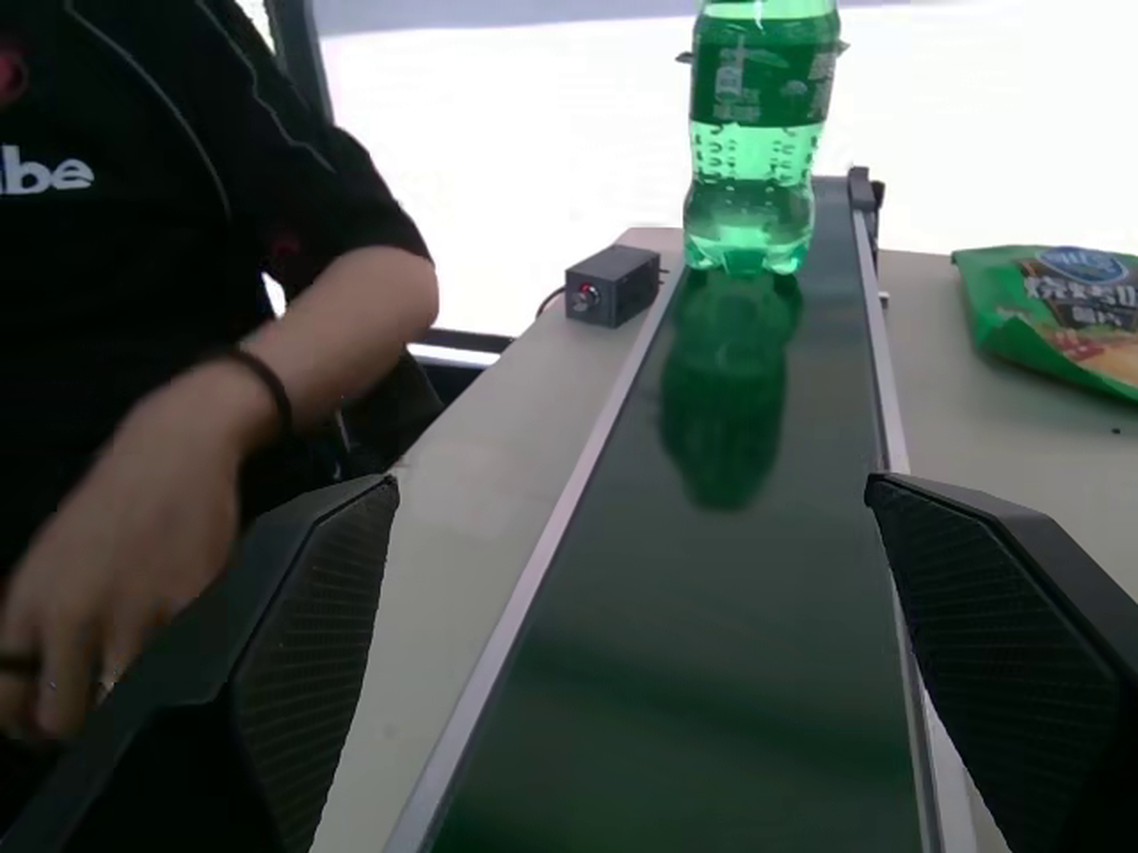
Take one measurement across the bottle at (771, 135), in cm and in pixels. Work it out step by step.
Real span ≈ 6.0 cm
Endpoints: (690, 132), (820, 138)
Span in the image = √((820 - 690)² + (138 - 132)²) = 130 px
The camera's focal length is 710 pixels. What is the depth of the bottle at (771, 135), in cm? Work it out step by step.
Distance = focal length × real span / span in the image = 710 × 6.0 / 130 = 32.8 cm
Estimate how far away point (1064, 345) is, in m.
0.378
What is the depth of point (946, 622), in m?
0.083
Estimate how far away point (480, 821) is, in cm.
12.5
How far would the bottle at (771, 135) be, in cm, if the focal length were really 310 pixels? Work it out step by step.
Distance = focal length × real span / span in the image = 310 × 6.0 / 130 = 14.3 cm
